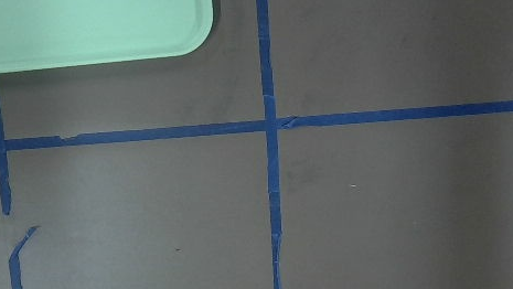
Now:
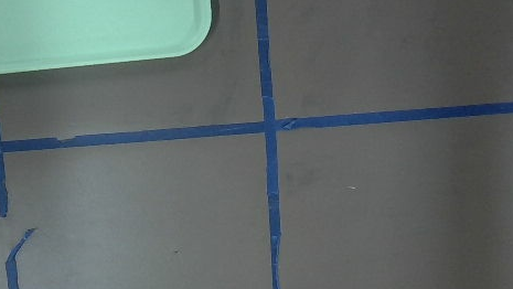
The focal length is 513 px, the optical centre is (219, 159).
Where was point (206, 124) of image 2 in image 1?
[208, 122]
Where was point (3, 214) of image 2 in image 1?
[7, 212]
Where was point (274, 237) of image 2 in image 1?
[274, 235]
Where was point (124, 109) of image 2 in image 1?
[126, 108]
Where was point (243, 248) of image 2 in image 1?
[244, 246]
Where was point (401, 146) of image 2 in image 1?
[400, 144]
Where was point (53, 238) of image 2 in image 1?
[55, 236]
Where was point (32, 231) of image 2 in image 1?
[35, 228]
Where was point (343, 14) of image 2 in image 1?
[343, 14]
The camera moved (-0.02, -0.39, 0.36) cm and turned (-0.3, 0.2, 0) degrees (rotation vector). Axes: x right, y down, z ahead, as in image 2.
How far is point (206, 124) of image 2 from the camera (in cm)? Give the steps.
Match in image 1: (208, 122)
Lens distortion: small
Corrected for the turn = (208, 122) rotated by (0.3, -0.2, 0) degrees = (206, 119)
Disparity in y = 119 - 124 = -5 px, too small to triangulate
Estimated depth ≈ 45.8 cm
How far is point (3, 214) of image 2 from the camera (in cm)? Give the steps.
Match in image 1: (7, 212)
Lens distortion: small
Corrected for the turn = (7, 212) rotated by (0.3, -0.2, 0) degrees = (5, 209)
Disparity in y = 209 - 214 = -5 px, too small to triangulate
Estimated depth ≈ 46.3 cm
